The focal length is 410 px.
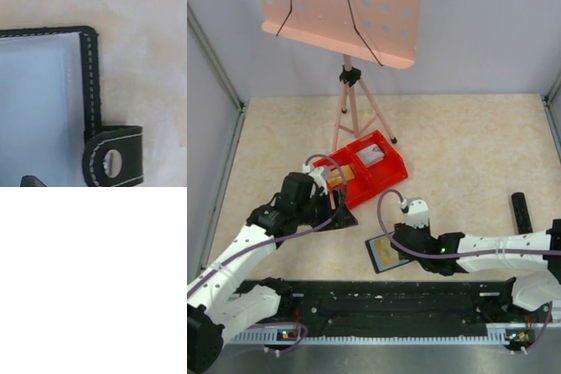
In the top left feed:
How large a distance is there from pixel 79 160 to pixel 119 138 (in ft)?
0.077

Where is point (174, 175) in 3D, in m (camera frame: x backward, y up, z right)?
(-0.186, -0.035, 0.033)

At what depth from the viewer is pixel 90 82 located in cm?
17.5

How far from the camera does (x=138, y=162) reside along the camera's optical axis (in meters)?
0.163

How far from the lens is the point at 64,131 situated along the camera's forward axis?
0.548 feet

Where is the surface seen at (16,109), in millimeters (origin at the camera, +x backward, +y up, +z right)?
(-165, -6, -31)

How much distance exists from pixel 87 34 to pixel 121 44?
1.5 cm

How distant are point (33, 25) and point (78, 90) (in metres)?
0.034

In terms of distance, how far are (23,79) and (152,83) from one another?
5.5 centimetres

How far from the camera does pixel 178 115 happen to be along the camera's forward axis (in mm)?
187

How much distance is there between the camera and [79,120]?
0.169 m

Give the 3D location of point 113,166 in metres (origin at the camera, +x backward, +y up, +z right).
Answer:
(-0.147, -0.025, 0.006)

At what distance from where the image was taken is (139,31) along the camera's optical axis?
7.25 inches

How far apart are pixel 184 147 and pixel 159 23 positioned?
5.3 centimetres

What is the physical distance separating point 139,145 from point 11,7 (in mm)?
76

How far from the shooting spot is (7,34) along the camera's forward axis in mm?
172

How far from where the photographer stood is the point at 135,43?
18.4cm

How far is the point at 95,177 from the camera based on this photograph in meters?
0.141
